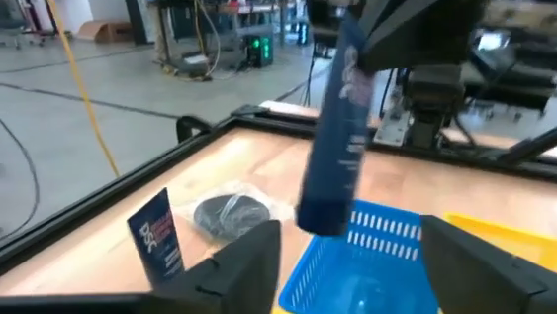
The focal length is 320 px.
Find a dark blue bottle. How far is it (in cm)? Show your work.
Location: (328, 188)
Edges: (318, 234), (363, 33)
Apparent size = sqrt((363 - 318)**2 + (234 - 33)**2) = 206 px
Physical size ~ 10.1 cm
Depth = focal length * physical size / apparent size = 320 * 10.1 / 206 = 15.7 cm
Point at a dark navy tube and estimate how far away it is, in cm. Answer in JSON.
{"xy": [152, 228], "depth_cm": 25.0}
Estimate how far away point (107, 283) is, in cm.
29.9
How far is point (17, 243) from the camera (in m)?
0.317
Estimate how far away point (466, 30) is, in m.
0.175
